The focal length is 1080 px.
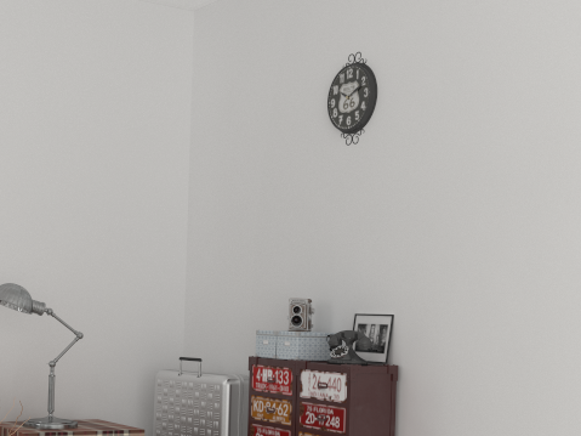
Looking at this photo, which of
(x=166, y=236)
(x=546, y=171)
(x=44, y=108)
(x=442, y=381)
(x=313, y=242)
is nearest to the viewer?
(x=546, y=171)

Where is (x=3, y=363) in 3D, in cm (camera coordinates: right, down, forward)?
(-151, 76, 551)

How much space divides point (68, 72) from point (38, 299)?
1248 mm

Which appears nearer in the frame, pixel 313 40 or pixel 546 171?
pixel 546 171

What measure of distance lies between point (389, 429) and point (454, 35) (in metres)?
1.68

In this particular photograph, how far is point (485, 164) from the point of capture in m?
4.46

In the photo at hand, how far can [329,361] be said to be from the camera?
4.74 m

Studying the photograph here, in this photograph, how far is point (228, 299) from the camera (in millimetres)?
5849

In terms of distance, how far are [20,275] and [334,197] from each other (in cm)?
173

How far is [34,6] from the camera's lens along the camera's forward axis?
575 cm

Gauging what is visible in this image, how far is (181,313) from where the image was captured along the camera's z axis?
619 centimetres

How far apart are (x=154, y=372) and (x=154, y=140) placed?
1.32m

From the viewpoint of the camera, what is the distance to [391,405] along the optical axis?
4692mm

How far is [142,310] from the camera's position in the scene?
604 centimetres

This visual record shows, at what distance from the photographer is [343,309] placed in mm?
5078

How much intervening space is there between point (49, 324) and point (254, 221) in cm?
123

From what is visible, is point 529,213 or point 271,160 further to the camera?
point 271,160

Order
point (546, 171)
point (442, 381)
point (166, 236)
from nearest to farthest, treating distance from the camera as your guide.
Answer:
point (546, 171), point (442, 381), point (166, 236)

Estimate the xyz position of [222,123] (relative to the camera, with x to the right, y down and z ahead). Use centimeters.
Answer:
(-38, -52, 603)

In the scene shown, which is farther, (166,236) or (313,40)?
(166,236)

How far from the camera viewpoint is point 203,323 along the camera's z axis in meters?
6.04

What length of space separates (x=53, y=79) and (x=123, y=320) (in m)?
1.37

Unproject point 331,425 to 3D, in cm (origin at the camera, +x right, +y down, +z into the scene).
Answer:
(18, 89, 463)
